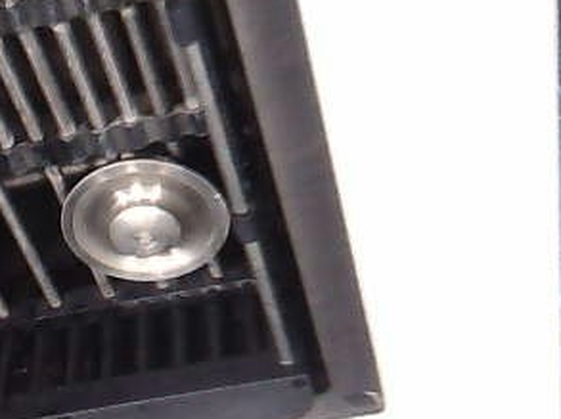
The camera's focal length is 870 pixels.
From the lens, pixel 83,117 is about 41.7 cm away.
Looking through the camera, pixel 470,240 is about 39.6 cm away.
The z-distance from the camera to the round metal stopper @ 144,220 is 43.6 cm.
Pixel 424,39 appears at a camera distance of 31.9 cm.
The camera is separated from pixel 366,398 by 46.6 cm.
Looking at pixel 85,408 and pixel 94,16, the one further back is pixel 85,408.
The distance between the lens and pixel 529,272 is 41.4 cm.
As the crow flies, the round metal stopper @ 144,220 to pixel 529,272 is 18.0 cm.
